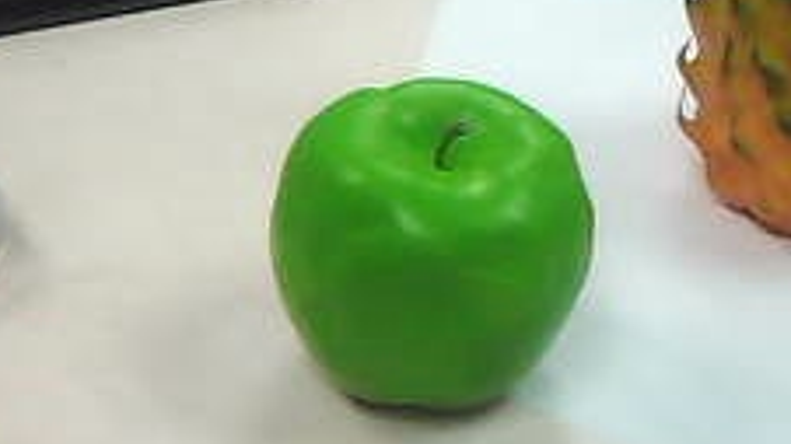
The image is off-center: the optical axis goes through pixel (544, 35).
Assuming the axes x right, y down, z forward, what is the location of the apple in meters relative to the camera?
-0.026, 0.039, 0.361

